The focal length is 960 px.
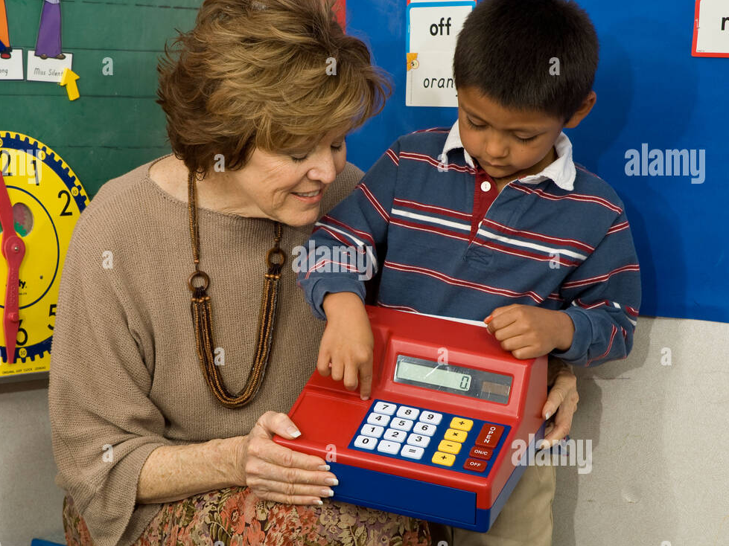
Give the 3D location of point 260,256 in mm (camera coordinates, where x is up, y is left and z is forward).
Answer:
(24, 146, 1345)

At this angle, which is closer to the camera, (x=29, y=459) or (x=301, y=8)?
(x=301, y=8)

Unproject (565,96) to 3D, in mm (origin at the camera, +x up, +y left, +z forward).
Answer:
(206, -234, 1130)

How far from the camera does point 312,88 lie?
3.95ft

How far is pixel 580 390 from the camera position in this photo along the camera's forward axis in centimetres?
143

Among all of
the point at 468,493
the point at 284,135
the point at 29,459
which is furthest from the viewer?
the point at 29,459

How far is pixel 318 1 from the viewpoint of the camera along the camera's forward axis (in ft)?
4.19

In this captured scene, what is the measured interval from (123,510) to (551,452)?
22.7 inches

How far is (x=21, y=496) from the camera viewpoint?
1.58 metres

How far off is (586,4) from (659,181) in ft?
0.89

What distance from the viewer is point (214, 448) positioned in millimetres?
1204

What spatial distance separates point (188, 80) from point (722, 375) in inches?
32.3

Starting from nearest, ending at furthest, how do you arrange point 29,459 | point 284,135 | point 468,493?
point 468,493
point 284,135
point 29,459

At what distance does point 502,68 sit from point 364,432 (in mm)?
445

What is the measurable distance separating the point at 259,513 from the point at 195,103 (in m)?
0.53

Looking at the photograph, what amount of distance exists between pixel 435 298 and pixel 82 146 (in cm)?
69

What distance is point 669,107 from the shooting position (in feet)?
4.28

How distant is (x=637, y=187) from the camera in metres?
1.34

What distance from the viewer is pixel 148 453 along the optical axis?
4.05 feet

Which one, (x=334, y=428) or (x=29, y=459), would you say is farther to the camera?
(x=29, y=459)

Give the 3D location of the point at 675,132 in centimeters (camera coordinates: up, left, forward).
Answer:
(19, -42, 130)

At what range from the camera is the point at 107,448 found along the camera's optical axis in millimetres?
1236
